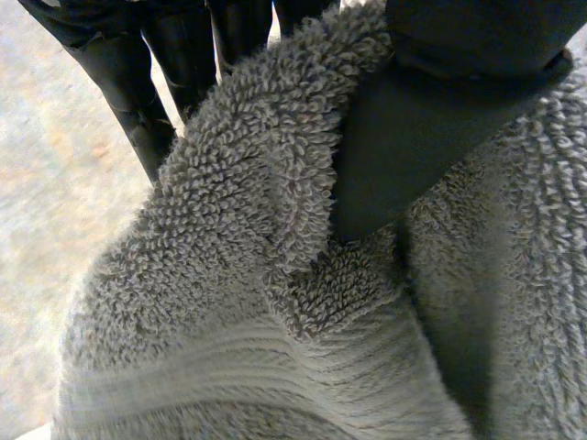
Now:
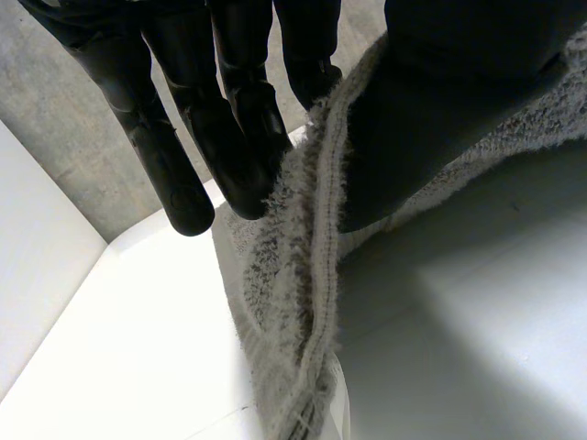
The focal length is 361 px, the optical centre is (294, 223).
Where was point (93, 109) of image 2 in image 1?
[22, 308]
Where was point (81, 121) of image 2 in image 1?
[4, 318]
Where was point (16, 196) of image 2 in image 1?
out of view
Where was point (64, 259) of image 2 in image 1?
out of view
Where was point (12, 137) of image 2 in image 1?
out of view
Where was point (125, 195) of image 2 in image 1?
[25, 399]
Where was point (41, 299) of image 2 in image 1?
out of view
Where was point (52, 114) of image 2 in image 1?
out of view
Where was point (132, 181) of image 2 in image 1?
[40, 383]
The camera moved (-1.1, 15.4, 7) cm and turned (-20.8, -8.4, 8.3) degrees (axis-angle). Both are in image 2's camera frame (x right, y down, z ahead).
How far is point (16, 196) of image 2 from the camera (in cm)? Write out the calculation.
Same point in image 1: out of view, so can't triangulate
Depth by eye ≈ 49.1 cm
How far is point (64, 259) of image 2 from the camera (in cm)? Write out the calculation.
Same point in image 1: out of view, so can't triangulate
Depth by eye ≈ 50.9 cm
